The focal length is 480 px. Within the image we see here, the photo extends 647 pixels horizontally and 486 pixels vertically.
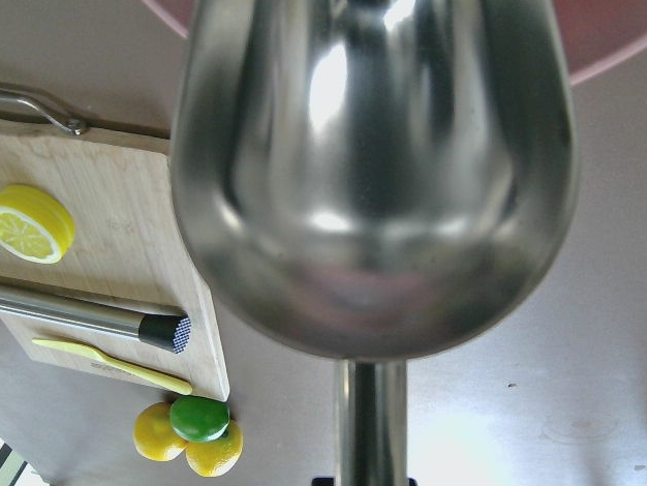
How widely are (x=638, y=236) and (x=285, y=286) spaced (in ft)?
0.83

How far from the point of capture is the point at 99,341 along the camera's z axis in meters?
0.48

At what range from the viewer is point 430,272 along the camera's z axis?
12.4 cm

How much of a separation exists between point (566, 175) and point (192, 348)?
1.281ft

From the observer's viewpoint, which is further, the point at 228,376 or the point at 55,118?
the point at 228,376

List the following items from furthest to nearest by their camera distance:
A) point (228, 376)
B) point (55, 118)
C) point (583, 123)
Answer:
1. point (228, 376)
2. point (55, 118)
3. point (583, 123)

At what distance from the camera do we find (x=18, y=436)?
847 mm

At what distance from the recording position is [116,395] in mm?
618

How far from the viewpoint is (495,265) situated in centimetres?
13.0

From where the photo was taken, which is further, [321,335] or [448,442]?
[448,442]

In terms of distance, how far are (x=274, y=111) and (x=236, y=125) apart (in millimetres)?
11

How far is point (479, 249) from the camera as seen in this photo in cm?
12.7

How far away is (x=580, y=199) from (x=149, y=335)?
1.107ft

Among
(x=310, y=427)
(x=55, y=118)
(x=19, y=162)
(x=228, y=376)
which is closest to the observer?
(x=55, y=118)

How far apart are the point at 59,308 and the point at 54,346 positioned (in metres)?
0.11

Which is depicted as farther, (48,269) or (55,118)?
(48,269)

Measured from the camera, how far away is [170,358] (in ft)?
1.57

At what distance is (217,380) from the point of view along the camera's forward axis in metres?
0.49

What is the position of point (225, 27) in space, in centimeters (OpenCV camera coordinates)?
(-2.5, -5.6, 12.4)

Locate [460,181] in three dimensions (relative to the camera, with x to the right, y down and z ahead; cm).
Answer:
(3.5, -1.6, 12.2)

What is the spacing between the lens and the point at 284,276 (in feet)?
0.41

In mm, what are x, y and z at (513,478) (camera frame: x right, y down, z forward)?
(219, 272, 552)

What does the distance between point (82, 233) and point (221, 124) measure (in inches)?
11.30
